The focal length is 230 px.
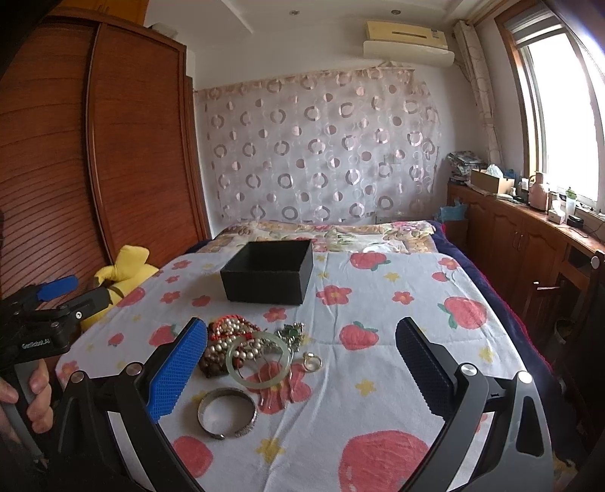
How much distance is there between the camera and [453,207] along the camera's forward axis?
5.195 ft

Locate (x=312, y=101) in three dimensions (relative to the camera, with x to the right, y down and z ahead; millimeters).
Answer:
(105, -1419, 1812)

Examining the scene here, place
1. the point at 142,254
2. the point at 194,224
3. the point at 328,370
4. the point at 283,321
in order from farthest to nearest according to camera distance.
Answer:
the point at 194,224 > the point at 142,254 > the point at 283,321 > the point at 328,370

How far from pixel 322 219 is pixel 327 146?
2.351 ft

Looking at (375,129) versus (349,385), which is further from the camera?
(375,129)

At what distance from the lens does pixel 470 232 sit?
1.546 meters

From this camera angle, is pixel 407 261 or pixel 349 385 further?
pixel 407 261

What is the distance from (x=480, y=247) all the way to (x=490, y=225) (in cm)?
21.2

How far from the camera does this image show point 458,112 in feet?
5.157

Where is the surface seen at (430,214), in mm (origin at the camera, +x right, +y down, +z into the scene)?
(1279, -409, 2037)

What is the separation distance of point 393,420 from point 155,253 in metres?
1.221

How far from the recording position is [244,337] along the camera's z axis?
0.841 ft

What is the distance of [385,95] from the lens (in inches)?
65.75

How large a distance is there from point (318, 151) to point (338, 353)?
2.063 meters

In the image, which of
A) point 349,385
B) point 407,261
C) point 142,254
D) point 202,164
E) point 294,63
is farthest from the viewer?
point 202,164

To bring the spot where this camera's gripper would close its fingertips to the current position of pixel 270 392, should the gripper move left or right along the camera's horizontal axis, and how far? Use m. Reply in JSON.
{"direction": "left", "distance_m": 0.034}

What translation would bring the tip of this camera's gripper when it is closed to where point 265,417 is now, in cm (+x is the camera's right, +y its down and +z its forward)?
(-3.6, 11.9, 5.3)

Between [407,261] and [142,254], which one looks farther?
[142,254]

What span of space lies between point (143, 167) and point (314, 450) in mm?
1254

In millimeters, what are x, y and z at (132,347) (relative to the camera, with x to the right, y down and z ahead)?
(-260, 141, 267)

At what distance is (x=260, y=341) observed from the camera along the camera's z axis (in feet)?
0.855

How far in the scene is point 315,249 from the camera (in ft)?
4.038

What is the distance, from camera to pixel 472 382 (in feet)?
0.169

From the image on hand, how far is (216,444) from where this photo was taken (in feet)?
0.496

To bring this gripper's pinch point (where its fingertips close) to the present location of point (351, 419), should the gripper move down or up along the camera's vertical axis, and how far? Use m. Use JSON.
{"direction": "down", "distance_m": 0.116}

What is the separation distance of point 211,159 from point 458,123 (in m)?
2.542

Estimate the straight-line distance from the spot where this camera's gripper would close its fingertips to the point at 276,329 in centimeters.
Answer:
19.1
